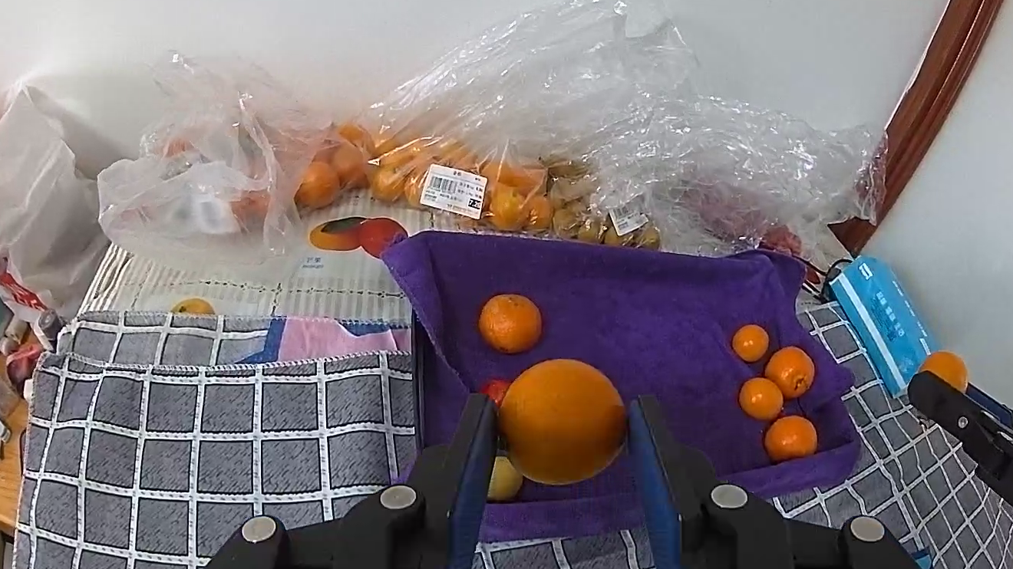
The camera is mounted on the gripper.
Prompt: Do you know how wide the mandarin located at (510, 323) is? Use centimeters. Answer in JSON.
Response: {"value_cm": 4.3}

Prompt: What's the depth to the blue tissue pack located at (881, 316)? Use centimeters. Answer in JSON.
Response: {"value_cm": 42.1}

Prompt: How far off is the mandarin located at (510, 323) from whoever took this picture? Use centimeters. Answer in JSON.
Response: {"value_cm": 30.4}

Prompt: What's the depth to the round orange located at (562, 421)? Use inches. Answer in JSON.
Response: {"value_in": 4.4}

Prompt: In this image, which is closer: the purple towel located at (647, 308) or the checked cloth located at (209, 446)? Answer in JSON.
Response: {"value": "checked cloth"}

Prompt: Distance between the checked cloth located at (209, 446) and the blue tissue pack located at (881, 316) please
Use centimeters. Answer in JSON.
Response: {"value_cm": 59.3}

